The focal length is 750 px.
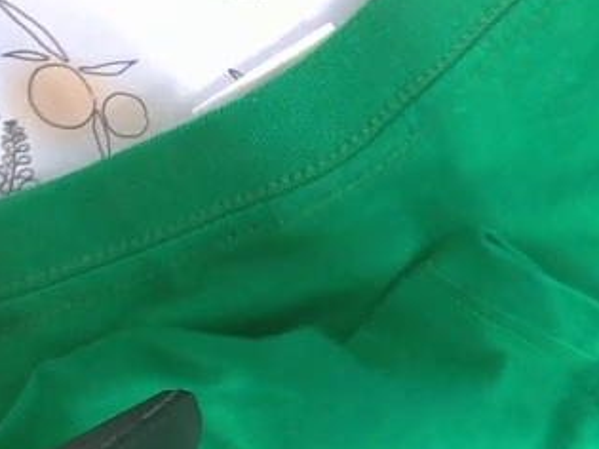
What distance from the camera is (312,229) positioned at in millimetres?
156

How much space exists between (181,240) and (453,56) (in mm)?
64

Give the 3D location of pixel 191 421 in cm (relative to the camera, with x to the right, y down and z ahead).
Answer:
(-2.1, 3.8, 14.6)

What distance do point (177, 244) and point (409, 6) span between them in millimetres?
63

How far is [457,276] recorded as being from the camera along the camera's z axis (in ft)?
0.549

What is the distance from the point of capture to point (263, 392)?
0.169 metres

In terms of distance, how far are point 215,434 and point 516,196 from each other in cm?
8.6

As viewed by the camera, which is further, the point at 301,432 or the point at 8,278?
the point at 301,432

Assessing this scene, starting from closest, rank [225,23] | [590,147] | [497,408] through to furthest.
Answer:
[225,23]
[590,147]
[497,408]

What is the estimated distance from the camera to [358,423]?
0.577 feet

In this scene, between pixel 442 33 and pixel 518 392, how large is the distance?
0.297 ft

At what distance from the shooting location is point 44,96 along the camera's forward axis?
0.141 metres

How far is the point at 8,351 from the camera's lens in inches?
6.20

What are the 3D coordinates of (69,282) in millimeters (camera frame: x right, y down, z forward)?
(-44, 12, 153)

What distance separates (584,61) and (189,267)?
9.1 centimetres

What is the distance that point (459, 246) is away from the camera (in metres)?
0.165

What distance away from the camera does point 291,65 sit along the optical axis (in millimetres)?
144

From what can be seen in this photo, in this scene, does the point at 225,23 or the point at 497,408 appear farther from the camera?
the point at 497,408

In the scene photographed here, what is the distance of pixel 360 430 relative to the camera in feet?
0.579

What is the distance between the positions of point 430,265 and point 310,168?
0.036 meters

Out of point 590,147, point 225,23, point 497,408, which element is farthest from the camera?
point 497,408

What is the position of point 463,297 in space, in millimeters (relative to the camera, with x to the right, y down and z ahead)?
(38, 17, 169)
